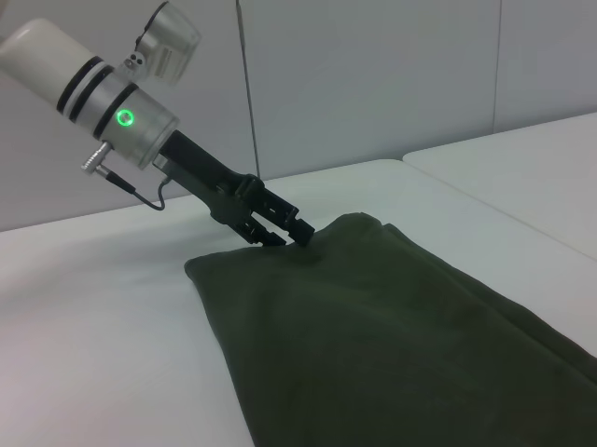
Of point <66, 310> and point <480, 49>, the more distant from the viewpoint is point <480, 49>.
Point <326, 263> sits 0.53 meters from the camera.
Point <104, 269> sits 0.57 meters from the camera.
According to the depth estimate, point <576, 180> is 0.69 meters from the camera.
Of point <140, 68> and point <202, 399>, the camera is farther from point <140, 68>.
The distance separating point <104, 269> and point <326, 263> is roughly 0.23 meters.
